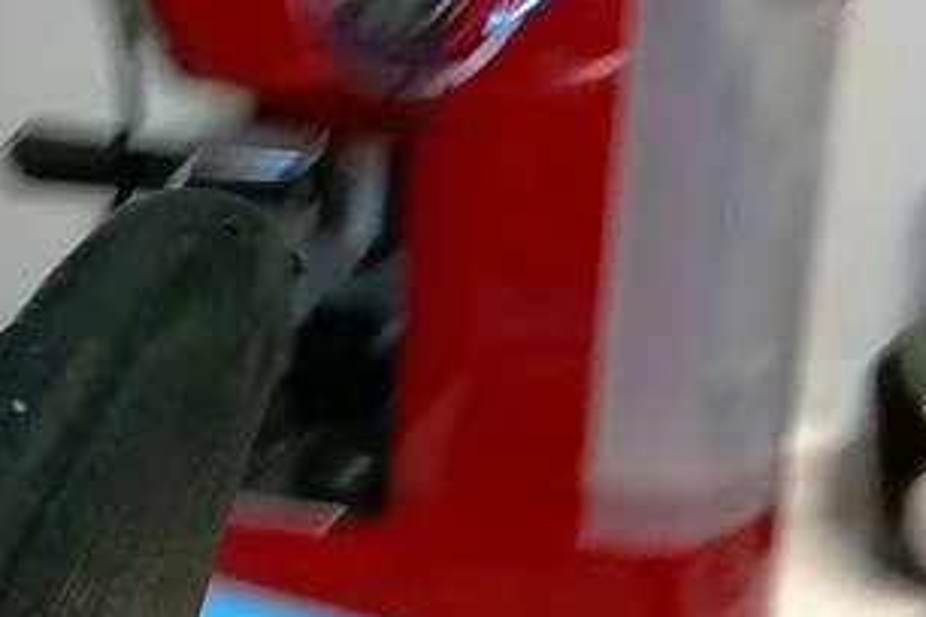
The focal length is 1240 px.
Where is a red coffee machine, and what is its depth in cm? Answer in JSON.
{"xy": [531, 62], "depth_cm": 38.8}
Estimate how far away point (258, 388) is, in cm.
9.4
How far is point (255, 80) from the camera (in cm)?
40.0
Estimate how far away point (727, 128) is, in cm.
40.2
